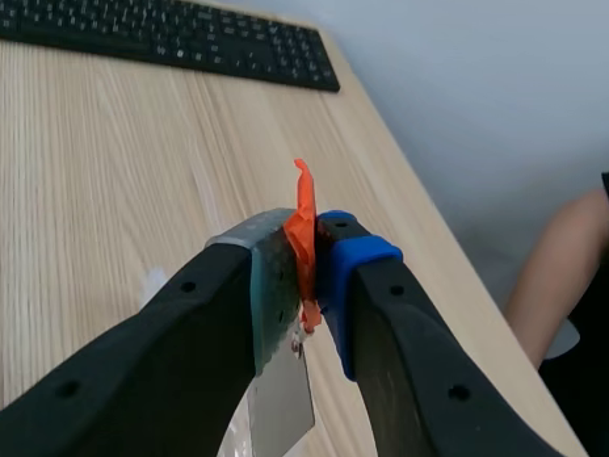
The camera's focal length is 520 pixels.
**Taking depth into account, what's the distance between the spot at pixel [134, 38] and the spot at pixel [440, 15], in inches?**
They're about 15.0 in apart.

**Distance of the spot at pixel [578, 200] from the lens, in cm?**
Depth: 63.1 cm.

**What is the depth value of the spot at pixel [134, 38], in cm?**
I'd say 52.5 cm.

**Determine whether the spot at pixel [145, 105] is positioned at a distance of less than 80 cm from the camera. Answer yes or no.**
yes

